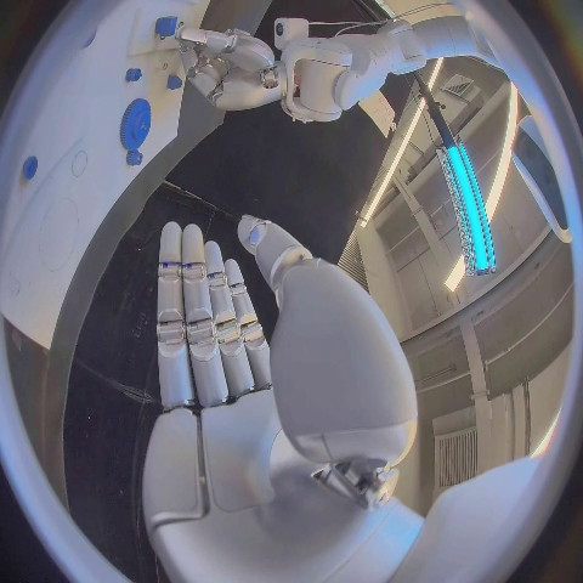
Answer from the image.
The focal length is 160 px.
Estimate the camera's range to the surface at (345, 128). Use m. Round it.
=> 0.81 m.
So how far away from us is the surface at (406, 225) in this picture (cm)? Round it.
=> I'd say 226 cm.
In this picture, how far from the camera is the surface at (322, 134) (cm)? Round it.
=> That's 81 cm.
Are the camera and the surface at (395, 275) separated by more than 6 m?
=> Nope
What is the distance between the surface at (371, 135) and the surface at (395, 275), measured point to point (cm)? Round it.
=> Roughly 208 cm.
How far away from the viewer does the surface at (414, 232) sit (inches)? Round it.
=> Roughly 85 in.
